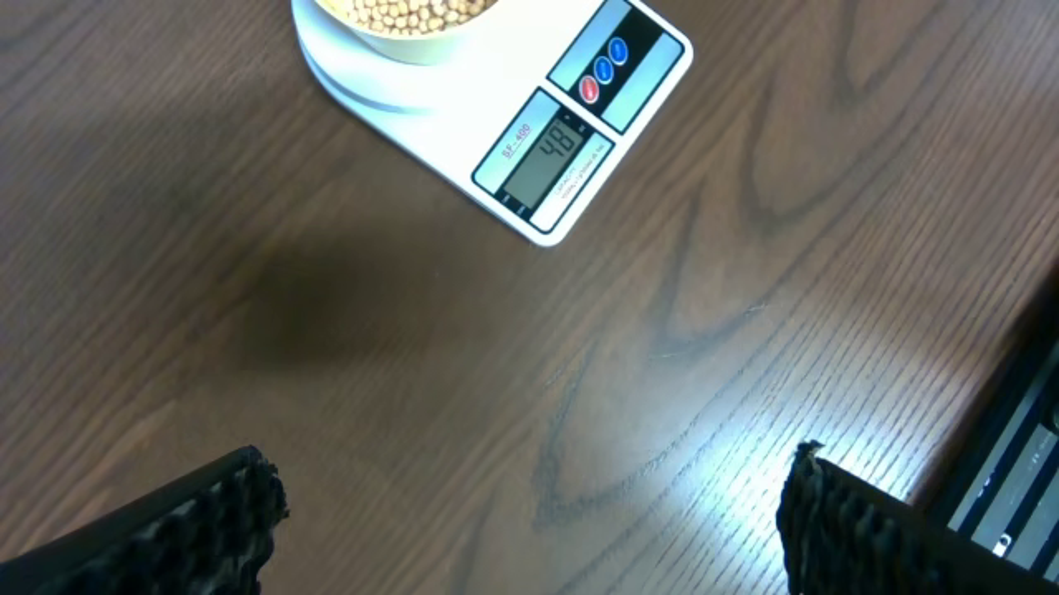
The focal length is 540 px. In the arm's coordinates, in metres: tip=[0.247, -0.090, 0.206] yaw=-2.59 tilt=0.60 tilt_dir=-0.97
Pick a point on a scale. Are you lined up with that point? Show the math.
Scale: pixel (520, 118)
Going straight down, the gripper lands at: (544, 409)
Offset right in the image ≈ -0.014 m
Offset up in the image ≈ 0.164 m
Image right, in the arm's axes = (cos(yaw), sin(yaw)) = (cos(-2.59), sin(-2.59)) = (-0.852, -0.524)
Image up, in the arm's axes = (-sin(yaw), cos(yaw)) = (0.524, -0.852)
Move = offset right × image right + offset up × image up = -0.014 × (-0.852, -0.524) + 0.164 × (0.524, -0.852) = (0.098, -0.132) m
New position = tip + move = (0.247, -0.090) + (0.098, -0.132) = (0.345, -0.222) m
Distance to move = √(0.098² + (-0.132)²) = 0.164 m
Lined up (within 0.02 m)? 0.164 ≥ 0.02, so no
